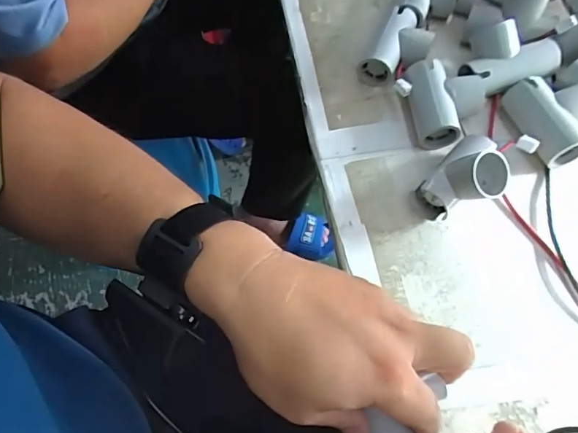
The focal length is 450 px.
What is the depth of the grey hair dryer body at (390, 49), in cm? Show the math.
Endpoints: (417, 11), (363, 79)
Actual size ≈ 8.3 cm
Size in the image = √((417 − 363)² + (79 − 11)²) = 87 px
Distance = focal length × actual size / size in the image = 450 × 8.3 / 87 = 42.9 cm
